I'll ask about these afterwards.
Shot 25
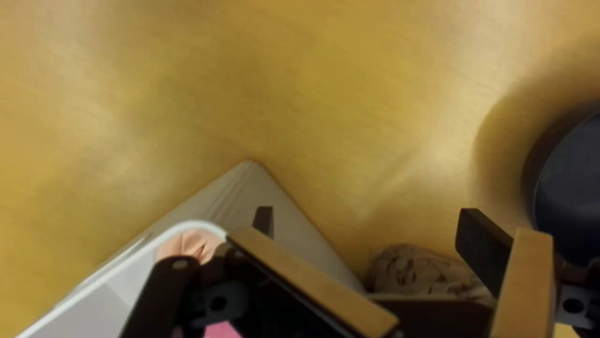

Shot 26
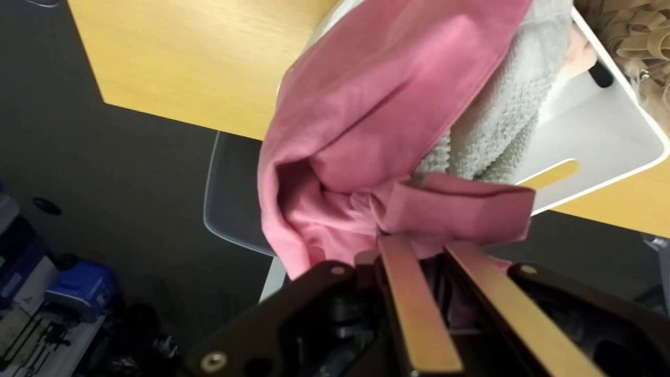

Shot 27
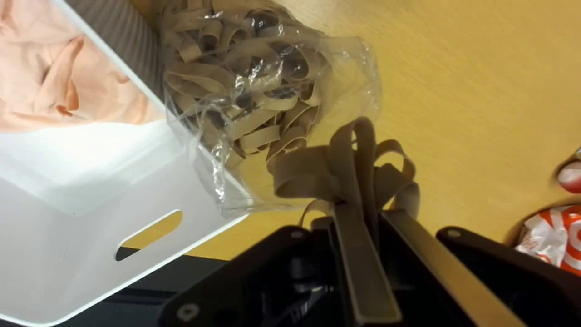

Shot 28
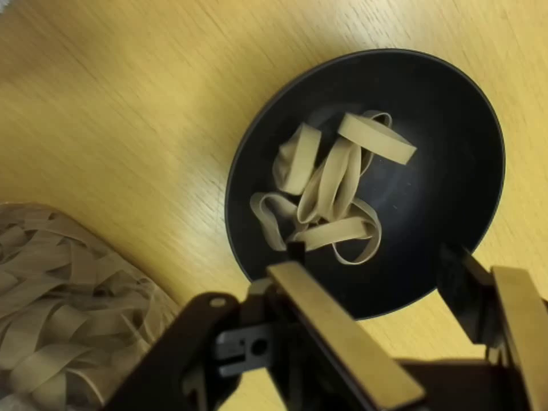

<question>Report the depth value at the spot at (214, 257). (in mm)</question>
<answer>318mm</answer>
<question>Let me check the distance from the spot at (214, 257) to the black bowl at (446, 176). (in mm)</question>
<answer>178mm</answer>
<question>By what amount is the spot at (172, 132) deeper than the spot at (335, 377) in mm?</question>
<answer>191mm</answer>
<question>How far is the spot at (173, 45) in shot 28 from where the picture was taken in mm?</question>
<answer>250mm</answer>
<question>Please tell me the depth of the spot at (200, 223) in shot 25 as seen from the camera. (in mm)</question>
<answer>217mm</answer>
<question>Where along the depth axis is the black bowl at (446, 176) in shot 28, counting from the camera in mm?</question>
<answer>285mm</answer>
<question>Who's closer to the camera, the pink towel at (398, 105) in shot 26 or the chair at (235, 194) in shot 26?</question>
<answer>the pink towel</answer>
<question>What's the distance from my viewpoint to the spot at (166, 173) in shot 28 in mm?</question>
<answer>284mm</answer>
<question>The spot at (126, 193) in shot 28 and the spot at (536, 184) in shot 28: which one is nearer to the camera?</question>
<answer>the spot at (126, 193) in shot 28</answer>
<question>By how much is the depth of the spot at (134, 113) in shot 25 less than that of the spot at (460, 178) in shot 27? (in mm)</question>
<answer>313mm</answer>
